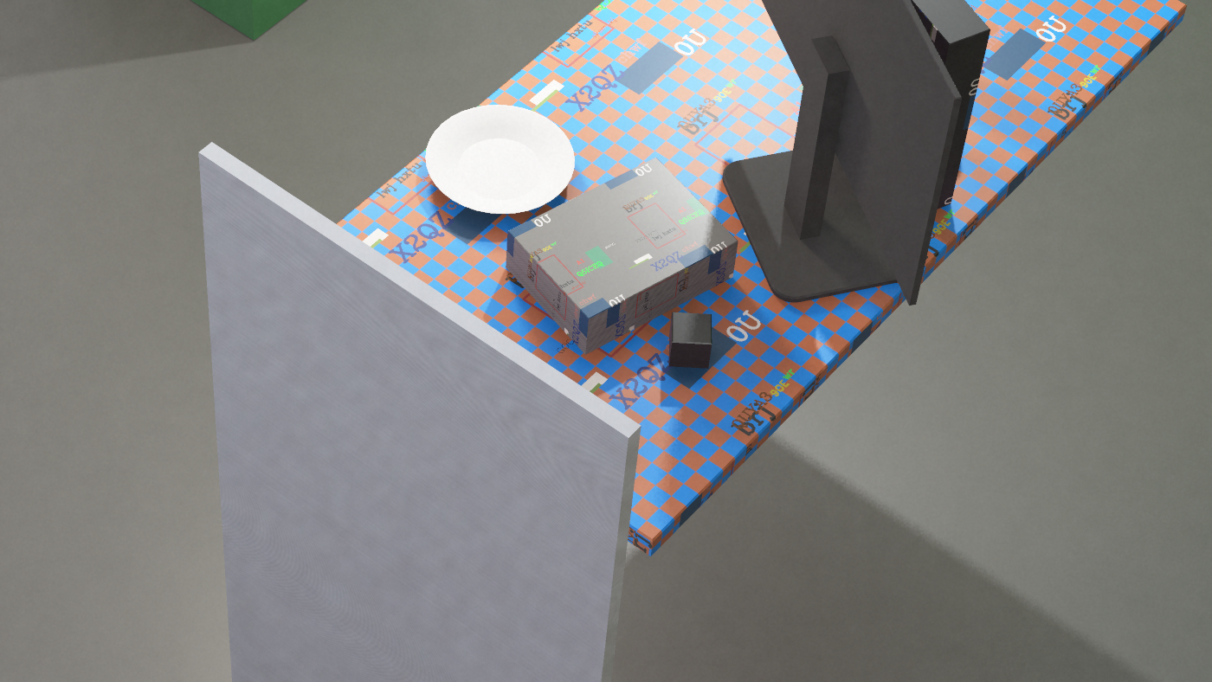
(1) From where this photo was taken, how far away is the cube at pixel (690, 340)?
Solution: Maybe 323 centimeters.
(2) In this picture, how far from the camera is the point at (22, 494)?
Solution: Roughly 413 centimeters.
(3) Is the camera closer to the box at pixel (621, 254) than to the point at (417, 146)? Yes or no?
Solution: yes
